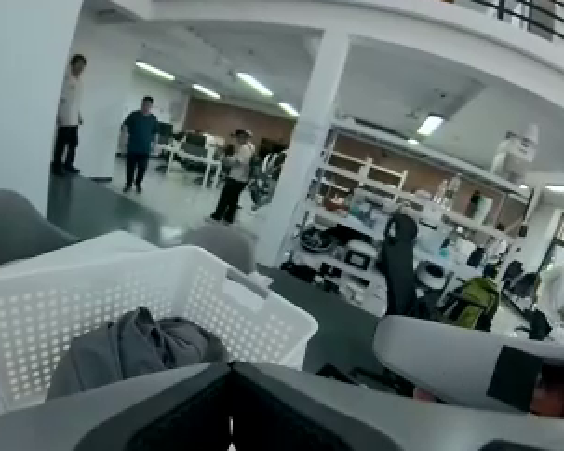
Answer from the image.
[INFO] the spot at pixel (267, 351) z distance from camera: 0.406m
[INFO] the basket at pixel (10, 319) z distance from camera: 0.221m
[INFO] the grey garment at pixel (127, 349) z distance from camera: 0.278m
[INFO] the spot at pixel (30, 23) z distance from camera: 0.778m
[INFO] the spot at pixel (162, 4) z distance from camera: 2.804m
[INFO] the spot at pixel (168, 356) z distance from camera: 0.314m
